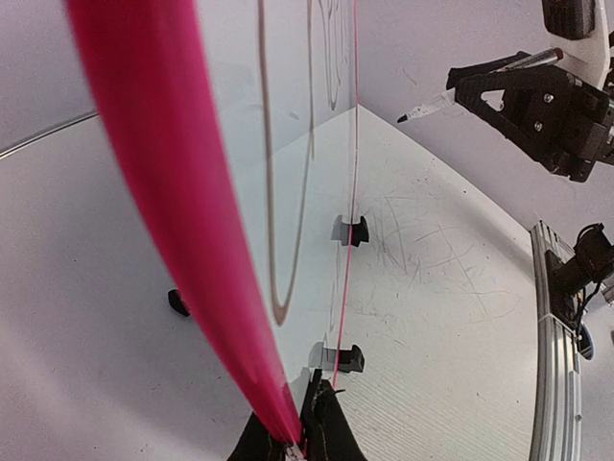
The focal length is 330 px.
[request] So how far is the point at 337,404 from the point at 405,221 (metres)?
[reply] 0.409 metres.
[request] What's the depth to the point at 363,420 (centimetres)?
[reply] 24.2 centimetres.
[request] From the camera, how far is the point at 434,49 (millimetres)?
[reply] 575 millimetres.
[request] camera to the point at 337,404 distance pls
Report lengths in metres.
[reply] 0.076 metres.
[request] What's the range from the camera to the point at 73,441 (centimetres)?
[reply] 15.2 centimetres.
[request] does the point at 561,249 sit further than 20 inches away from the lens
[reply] Yes.
